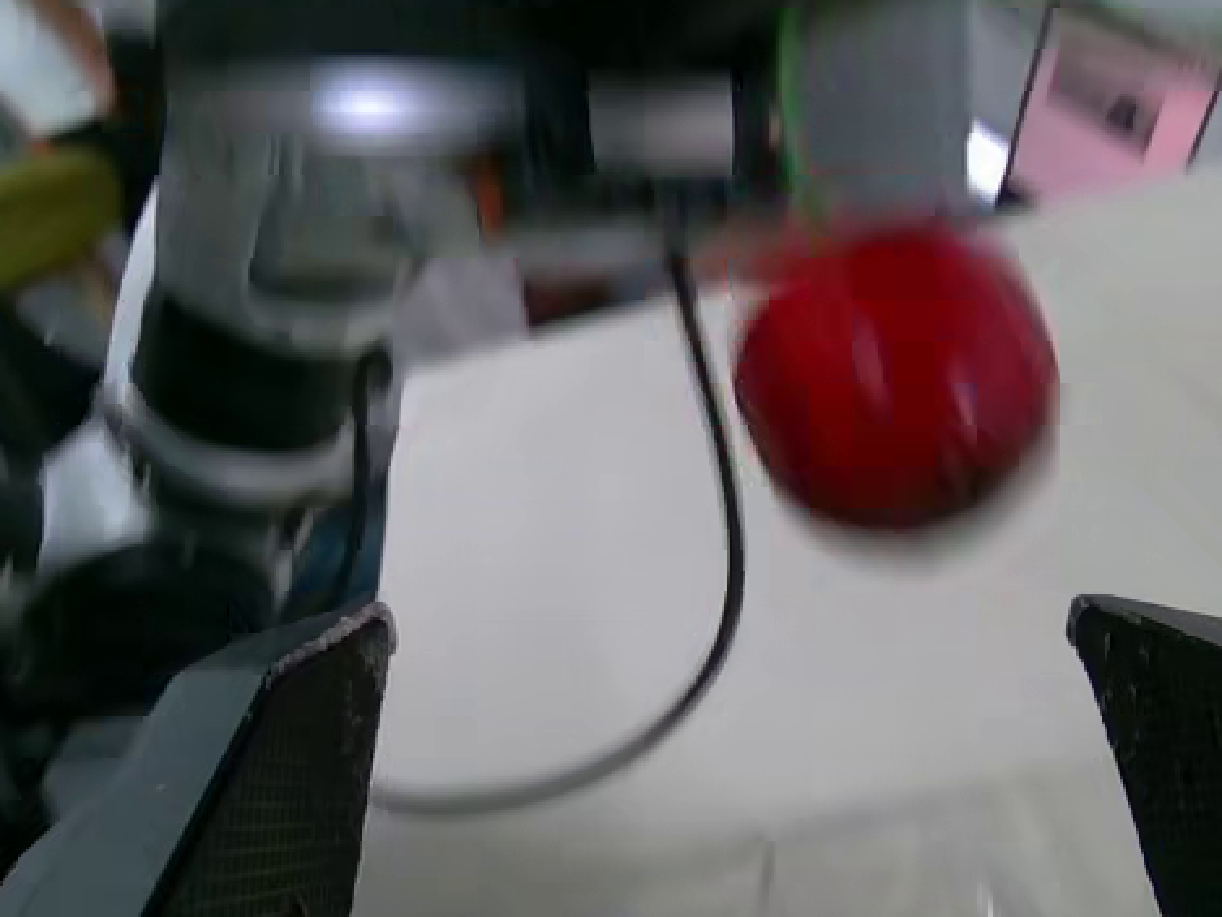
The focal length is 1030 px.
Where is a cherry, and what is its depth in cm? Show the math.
Location: (897, 373)
Endpoints: (750, 436), (1041, 314)
Apparent span = sqrt((1041 - 750)^2 + (436 - 314)^2) = 316 px
True span: about 2.9 cm
Distance from the camera = focal length * true span / apparent span = 1030 * 2.9 / 316 = 9.5 cm
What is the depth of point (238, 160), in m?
0.214
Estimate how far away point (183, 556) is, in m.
0.281
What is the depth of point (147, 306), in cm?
25.2
